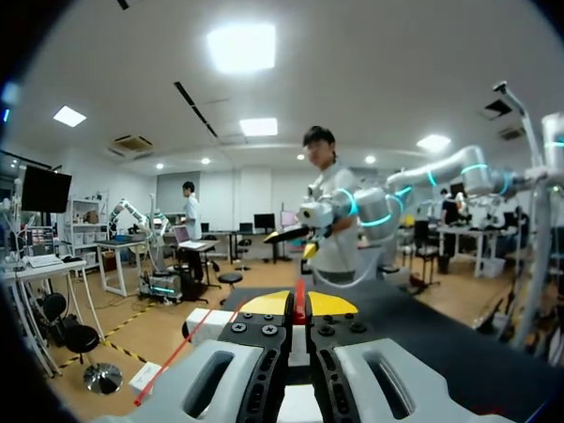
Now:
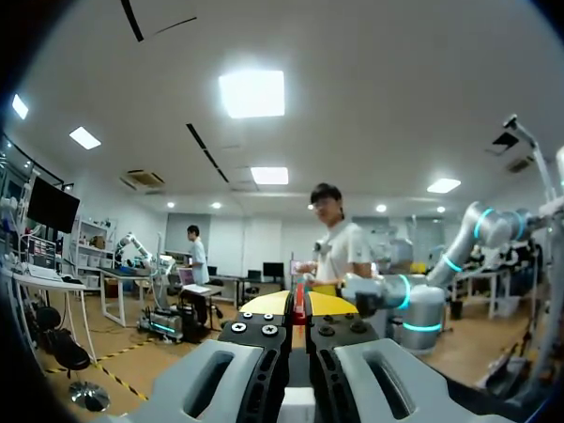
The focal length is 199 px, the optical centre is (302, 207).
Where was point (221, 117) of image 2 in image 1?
[209, 71]
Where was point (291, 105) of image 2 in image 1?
[281, 57]
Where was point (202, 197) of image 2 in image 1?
[191, 155]
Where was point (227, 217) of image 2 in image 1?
[216, 172]
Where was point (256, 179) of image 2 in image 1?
[245, 131]
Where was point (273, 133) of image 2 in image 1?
[262, 84]
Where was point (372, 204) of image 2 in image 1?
[361, 155]
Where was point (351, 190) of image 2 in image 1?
[342, 140]
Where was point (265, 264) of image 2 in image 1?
[255, 216]
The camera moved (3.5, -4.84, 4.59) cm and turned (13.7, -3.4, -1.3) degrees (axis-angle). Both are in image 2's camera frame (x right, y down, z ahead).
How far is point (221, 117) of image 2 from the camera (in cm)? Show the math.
In image 1: (209, 71)
Lens distortion: too large to triangulate
Depth by eye ≈ 191.8 cm
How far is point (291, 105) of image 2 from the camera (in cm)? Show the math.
In image 1: (281, 57)
Lens distortion: too large to triangulate
Depth by eye ≈ 186.5 cm
